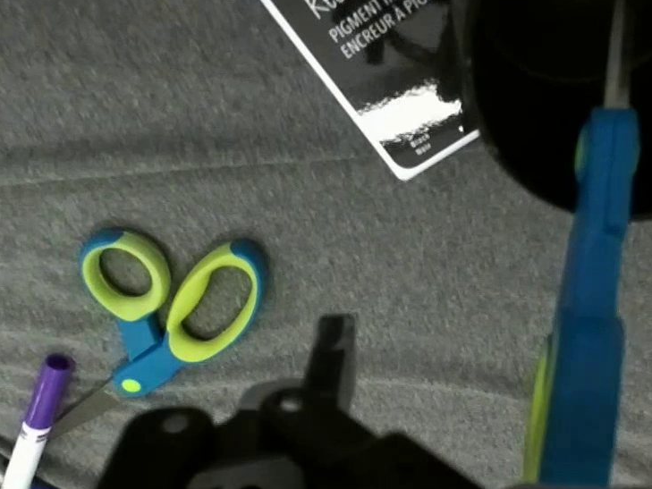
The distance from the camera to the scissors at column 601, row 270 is 139mm.
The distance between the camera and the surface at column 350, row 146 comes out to 292mm.
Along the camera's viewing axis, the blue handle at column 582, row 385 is 129mm out.
